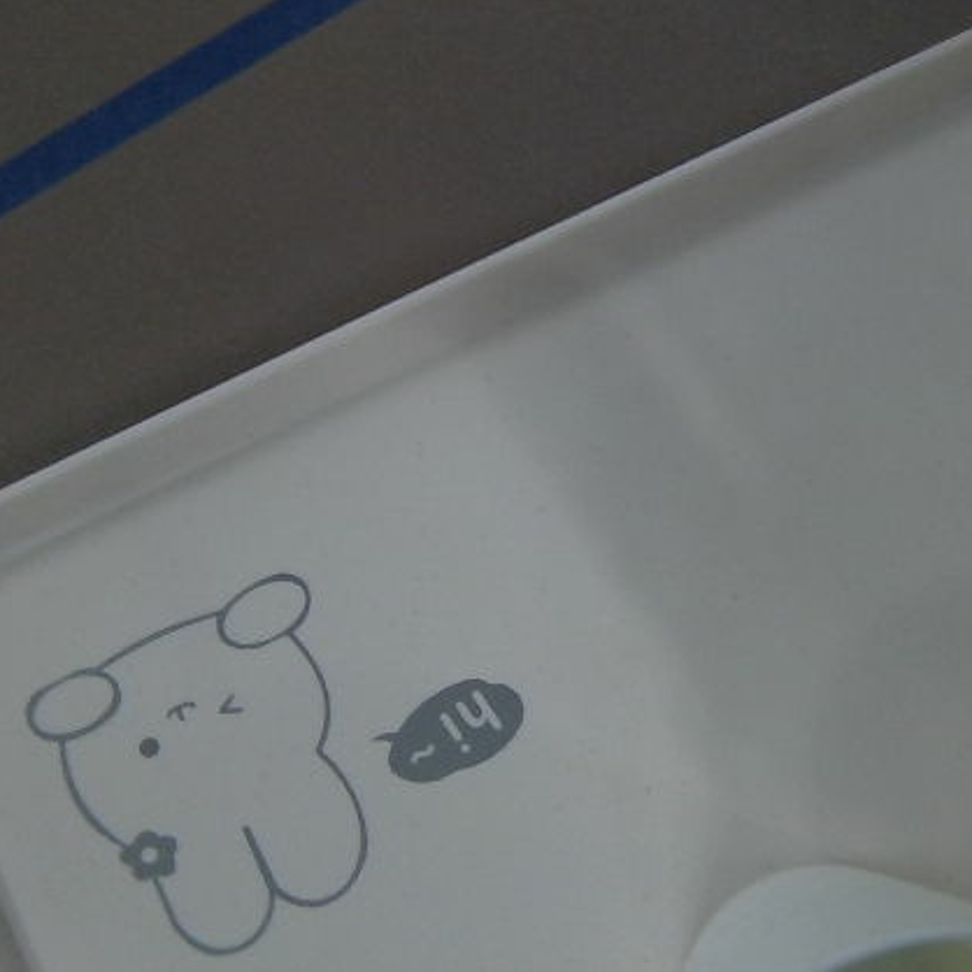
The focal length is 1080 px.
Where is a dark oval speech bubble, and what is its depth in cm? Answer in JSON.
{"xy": [466, 724], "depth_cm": 21.4}
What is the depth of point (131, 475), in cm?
21.4
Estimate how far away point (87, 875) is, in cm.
21.0
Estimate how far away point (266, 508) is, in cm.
21.7
